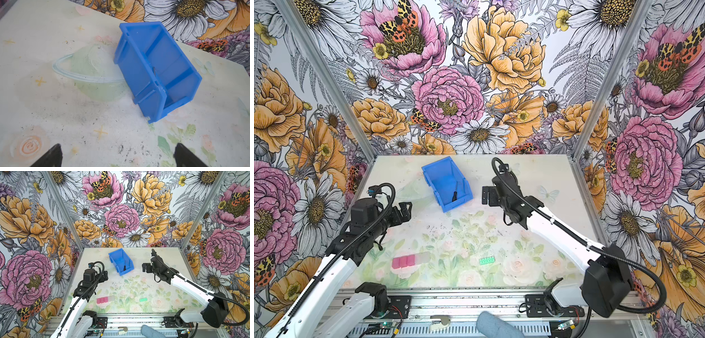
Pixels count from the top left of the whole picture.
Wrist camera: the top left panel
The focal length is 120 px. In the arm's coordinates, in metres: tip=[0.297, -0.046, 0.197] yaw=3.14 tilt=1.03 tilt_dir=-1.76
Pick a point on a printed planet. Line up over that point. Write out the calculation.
Printed planet: at (90, 71)
Spot straight below the gripper: (92, 156)
Gap right in the picture ≈ -0.028 m
Gap up in the picture ≈ 0.199 m
Picture right, in the arm's axes = (cos(yaw), sin(yaw)) = (cos(3.14), sin(3.14)) = (-1.000, 0.002)
Picture up, in the arm's axes = (-sin(yaw), cos(yaw)) = (-0.002, -1.000)
Move = gap right × picture right + gap up × picture up = -0.028 × (-1.000, 0.002) + 0.199 × (-0.002, -1.000) = (0.028, -0.199) m
New position = tip + move = (0.297, -0.046) + (0.028, -0.199) = (0.325, -0.245) m
Length of the move = √(0.028² + (-0.199)²) = 0.201 m
Lined up to begin with (within 0.02 m)? 0.201 ≥ 0.02, so no
